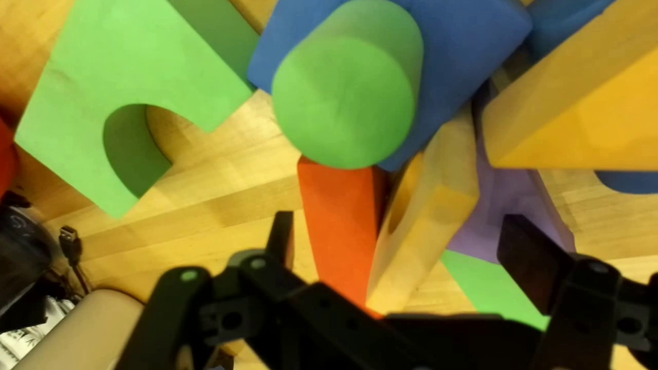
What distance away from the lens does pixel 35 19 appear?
21.1 cm

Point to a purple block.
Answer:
(488, 205)

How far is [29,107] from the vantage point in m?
0.202

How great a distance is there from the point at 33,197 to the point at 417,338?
1.197 feet

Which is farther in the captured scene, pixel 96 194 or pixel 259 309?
pixel 96 194

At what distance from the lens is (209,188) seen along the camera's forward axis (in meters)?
0.258

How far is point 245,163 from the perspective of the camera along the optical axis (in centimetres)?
23.6

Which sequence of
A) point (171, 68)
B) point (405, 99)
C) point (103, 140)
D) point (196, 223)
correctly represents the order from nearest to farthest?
point (405, 99) < point (171, 68) < point (103, 140) < point (196, 223)

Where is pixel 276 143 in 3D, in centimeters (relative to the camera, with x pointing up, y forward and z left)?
(2.4, 22.0, 3.1)

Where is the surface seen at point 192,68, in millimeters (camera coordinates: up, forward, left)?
(49, 159, 58)

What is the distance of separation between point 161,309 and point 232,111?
0.322 ft

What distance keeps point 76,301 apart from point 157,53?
37.8cm

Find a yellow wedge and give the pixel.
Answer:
(591, 124)

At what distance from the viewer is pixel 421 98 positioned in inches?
5.39

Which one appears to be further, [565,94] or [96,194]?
[96,194]

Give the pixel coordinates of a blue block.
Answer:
[463, 51]

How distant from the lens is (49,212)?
0.333m

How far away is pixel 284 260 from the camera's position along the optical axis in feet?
0.407

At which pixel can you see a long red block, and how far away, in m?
(339,226), 0.195 m

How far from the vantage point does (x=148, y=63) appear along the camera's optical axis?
163 mm

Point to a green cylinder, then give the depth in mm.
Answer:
[347,103], 97 mm

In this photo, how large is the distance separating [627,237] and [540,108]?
0.492ft
